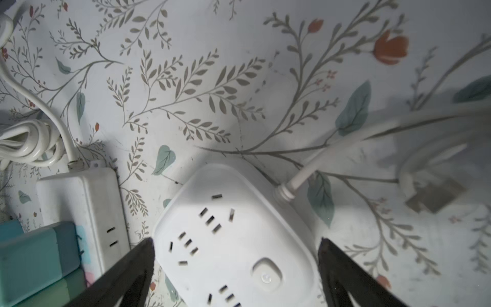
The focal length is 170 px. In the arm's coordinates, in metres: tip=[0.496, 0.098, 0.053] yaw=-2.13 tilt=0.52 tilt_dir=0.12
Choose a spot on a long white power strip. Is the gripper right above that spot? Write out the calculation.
Long white power strip: pixel (79, 197)
Where the gripper would land: (239, 238)
Gap right in the picture ≈ -0.150 m
Gap up in the picture ≈ 0.006 m
Picture right, in the arm's axes = (cos(yaw), sin(yaw)) = (cos(-2.13), sin(-2.13)) = (-0.531, -0.848)
Picture up, in the arm's axes = (-sin(yaw), cos(yaw)) = (0.848, -0.531)
Move = gap right × picture right + gap up × picture up = -0.150 × (-0.531, -0.848) + 0.006 × (0.848, -0.531) = (0.085, 0.124) m
Target = tip + move = (0.496, 0.098) + (0.085, 0.124) = (0.581, 0.222) m
Distance to move = √(0.085² + 0.124²) = 0.150 m
Lined up (within 0.02 m)? 0.150 ≥ 0.02, so no
